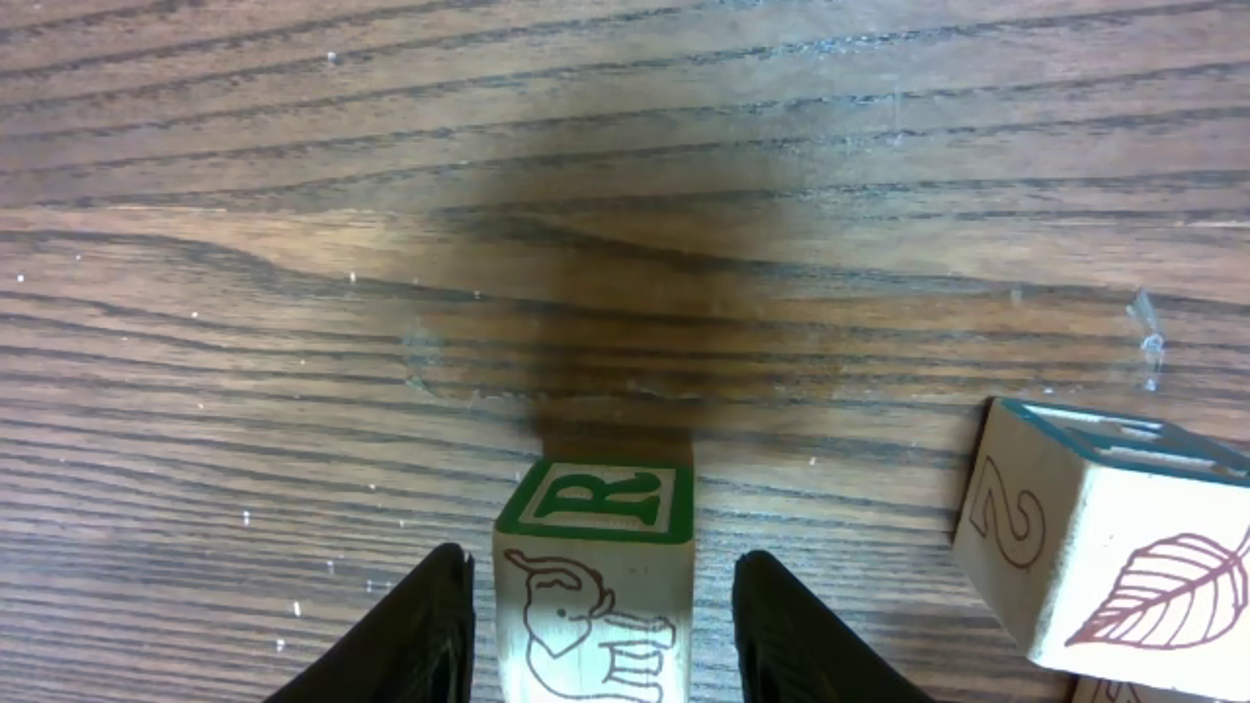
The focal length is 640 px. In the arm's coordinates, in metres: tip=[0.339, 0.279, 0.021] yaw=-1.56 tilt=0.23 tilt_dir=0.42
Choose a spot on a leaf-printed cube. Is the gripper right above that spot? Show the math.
Leaf-printed cube: at (1104, 520)
Spot straight below the gripper: (618, 581)
Offset right in the picture ≈ 0.063 m
Offset up in the picture ≈ 0.016 m
Picture right, in the arm's axes = (cos(yaw), sin(yaw)) = (cos(-1.56), sin(-1.56)) = (0.011, -1.000)
Picture up, in the arm's axes = (-sin(yaw), cos(yaw)) = (1.000, 0.011)
Move = offset right × picture right + offset up × picture up = 0.063 × (0.011, -1.000) + 0.016 × (1.000, 0.011) = (0.017, -0.063) m
Goal = tip + move = (0.339, 0.279) + (0.017, -0.063) = (0.356, 0.216) m
Distance to move = √(0.017² + (-0.063)²) = 0.065 m
Lined up (within 0.02 m)? 0.065 ≥ 0.02, so no
